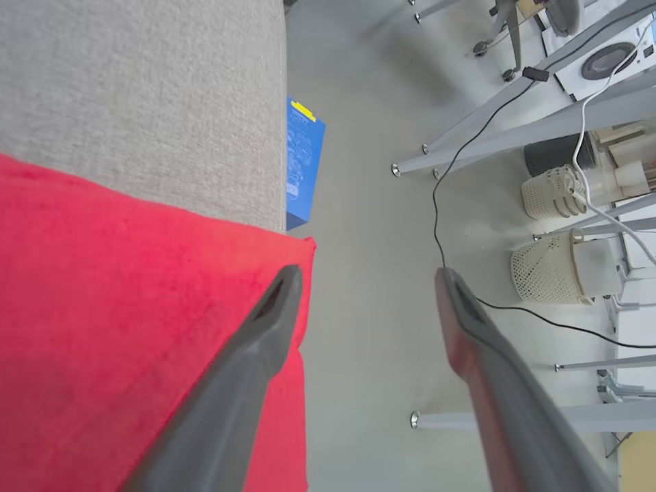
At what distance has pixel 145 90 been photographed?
0.17m

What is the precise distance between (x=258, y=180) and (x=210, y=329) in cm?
10.6

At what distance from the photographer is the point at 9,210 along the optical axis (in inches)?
5.14

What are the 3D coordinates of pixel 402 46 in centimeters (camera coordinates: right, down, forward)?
(29.2, -78.4, 128.0)

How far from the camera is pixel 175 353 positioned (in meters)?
0.17

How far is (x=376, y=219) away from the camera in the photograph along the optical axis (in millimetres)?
926

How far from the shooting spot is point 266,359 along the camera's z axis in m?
0.08

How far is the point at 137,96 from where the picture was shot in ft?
0.56

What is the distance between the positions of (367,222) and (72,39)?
0.78 meters

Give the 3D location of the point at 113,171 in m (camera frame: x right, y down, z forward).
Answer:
(-0.097, -0.034, 0.158)

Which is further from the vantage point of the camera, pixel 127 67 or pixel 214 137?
pixel 214 137

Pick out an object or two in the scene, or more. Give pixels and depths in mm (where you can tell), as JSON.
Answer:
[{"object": "garment", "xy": [89, 329], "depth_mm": 143}, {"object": "floor", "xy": [363, 170]}]

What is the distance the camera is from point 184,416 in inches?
2.44

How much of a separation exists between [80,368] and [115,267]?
0.04 m

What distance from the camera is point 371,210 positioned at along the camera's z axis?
36.22 inches

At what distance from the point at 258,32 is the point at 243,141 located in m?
0.10

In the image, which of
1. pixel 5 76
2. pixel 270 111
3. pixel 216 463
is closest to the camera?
pixel 216 463

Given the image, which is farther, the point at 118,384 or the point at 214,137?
the point at 214,137
